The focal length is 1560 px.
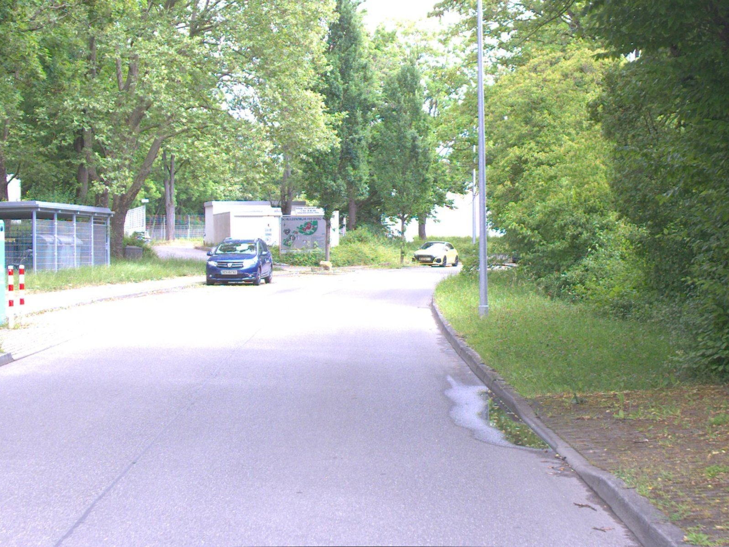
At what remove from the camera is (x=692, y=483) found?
9.32 meters

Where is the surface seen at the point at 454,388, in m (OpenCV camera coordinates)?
(0.97, 1.23, 16.86)

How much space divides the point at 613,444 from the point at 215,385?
589cm

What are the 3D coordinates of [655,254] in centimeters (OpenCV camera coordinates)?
(497, -32, 2669)

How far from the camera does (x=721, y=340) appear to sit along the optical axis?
49.4 ft

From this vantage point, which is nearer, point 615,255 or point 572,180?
point 615,255

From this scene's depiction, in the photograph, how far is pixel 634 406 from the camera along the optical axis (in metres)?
13.5

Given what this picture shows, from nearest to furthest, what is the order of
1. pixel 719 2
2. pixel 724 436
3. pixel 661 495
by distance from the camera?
pixel 661 495
pixel 724 436
pixel 719 2

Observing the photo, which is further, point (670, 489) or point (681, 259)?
point (681, 259)

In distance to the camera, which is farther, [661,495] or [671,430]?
[671,430]

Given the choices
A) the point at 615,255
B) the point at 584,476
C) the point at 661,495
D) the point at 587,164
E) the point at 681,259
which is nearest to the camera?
the point at 661,495

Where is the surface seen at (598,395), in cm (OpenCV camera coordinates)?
(219, 114, 1463)

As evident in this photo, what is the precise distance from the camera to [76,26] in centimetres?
4530

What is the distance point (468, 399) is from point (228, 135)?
4428 centimetres

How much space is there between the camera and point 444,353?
22.2 metres

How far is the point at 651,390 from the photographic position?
1472 cm

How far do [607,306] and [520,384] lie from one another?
40.0 ft

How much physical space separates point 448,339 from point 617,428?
13.1 meters

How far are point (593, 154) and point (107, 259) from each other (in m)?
27.5

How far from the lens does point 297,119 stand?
59.8m

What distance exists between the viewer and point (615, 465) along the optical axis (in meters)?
10.6

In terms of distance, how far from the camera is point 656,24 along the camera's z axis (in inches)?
532

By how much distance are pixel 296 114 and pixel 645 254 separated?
34610mm
